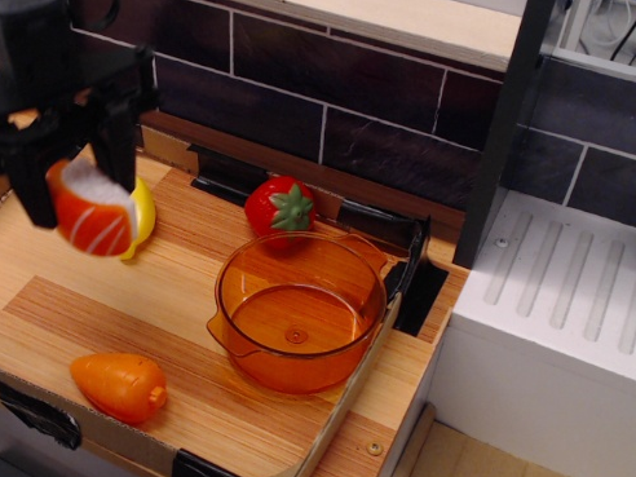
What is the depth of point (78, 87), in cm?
34.4
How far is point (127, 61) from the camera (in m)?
0.355
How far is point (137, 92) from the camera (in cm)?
37.0
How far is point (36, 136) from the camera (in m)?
0.355
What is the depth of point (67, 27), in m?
0.326
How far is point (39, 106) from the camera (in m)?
0.339
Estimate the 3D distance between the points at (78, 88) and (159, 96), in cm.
4.6
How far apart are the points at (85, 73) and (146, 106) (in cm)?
3.6
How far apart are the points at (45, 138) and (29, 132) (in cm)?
0.8
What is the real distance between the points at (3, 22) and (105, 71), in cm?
5.3
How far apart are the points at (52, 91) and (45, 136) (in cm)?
2.6
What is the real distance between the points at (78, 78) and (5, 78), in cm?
3.8
